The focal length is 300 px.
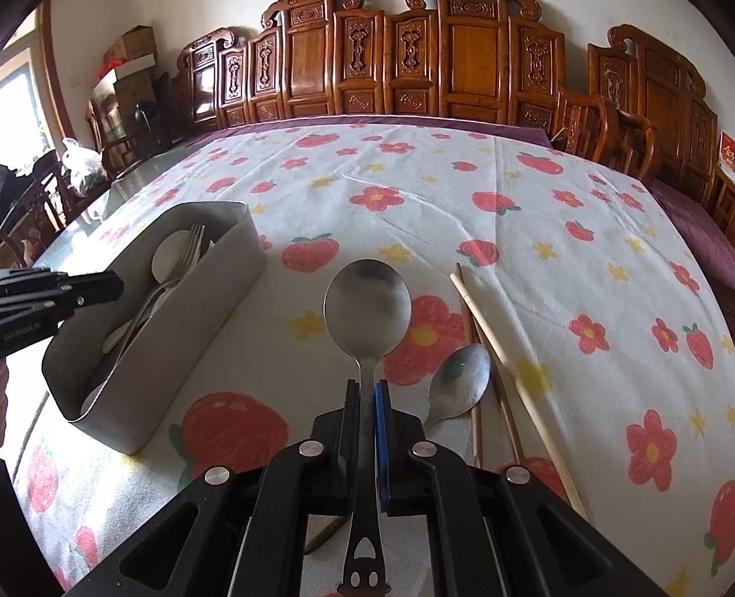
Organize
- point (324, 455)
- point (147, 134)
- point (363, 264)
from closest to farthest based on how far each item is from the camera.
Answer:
point (324, 455) < point (363, 264) < point (147, 134)

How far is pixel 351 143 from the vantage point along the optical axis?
0.454 m

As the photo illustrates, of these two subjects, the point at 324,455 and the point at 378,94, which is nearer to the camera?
the point at 324,455

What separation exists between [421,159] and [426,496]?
0.407 metres

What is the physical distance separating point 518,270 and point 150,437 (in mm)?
296

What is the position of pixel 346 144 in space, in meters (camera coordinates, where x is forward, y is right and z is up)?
(0.457, -0.034, 0.258)

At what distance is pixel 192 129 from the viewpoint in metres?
1.404

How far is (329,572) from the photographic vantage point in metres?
0.096

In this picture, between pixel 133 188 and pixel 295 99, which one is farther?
pixel 295 99

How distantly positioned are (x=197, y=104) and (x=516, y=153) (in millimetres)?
1810

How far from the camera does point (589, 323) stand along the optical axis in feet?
0.586

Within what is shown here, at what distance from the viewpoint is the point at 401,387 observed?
0.163m

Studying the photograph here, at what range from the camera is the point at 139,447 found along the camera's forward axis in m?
0.135

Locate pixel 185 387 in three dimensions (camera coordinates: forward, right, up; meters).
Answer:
(0.171, -0.123, -0.058)

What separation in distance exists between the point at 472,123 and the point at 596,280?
3.069ft

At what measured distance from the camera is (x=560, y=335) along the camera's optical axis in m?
0.174

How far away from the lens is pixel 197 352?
18.3 cm

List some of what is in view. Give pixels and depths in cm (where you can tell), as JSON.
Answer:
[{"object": "bin", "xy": [212, 304], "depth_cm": 19.1}, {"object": "smaller metal spoon", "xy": [459, 377], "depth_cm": 15.4}, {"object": "large metal spoon", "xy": [368, 307], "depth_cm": 14.4}, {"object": "purple cushion", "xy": [701, 231]}]
